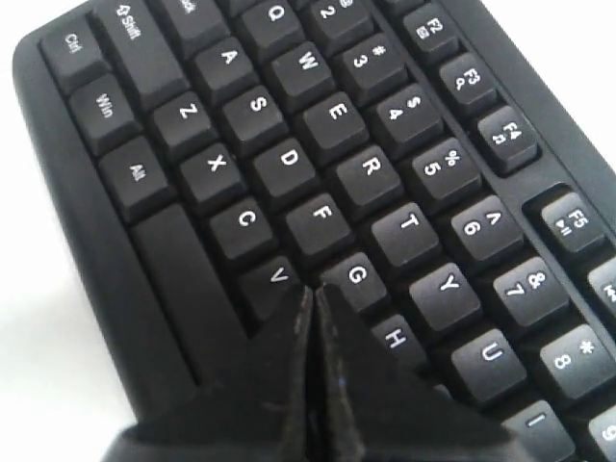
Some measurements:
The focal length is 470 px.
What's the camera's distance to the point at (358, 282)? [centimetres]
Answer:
12.4 cm
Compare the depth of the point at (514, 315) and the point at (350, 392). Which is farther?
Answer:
The point at (514, 315)
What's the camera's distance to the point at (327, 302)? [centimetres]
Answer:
10.3 cm
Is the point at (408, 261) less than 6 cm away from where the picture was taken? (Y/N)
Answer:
N
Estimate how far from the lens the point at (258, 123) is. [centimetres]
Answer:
13.7 cm
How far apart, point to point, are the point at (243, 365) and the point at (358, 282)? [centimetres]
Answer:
5.3 cm
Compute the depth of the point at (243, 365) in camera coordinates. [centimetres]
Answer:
7.7 cm
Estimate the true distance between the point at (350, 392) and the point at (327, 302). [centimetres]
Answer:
3.6 cm
